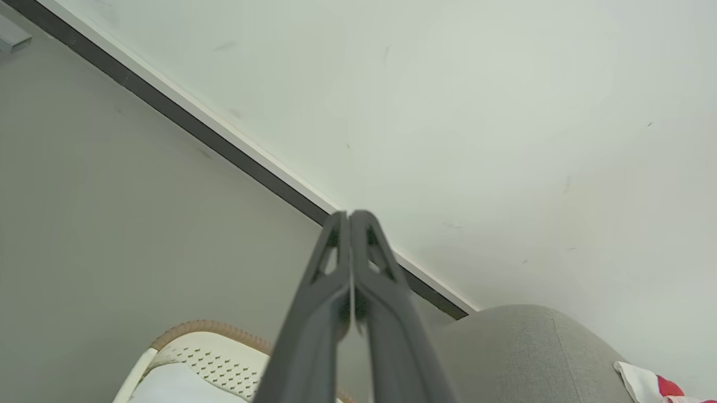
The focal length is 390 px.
Tell me the distance from the camera to the skirting strip at pixel (165, 104). Tell me briefly.
Answer: Close to 27.8 inches.
What's the range from the camera to the surface at (374, 153)? Tell me briefly.
Answer: Roughly 29.5 inches from the viewpoint.
I'm checking: the surface at (49, 80) further than 10 inches from the camera? Yes or no?
Answer: yes
Is the surface at (578, 116) or is the basket at pixel (204, 331) the farther one from the camera? Answer in a sentence.
Answer: The surface at (578, 116) is farther.
Estimate how far from the lens the surface at (117, 244) is. Tell me briefly.
Answer: Roughly 21.0 inches.
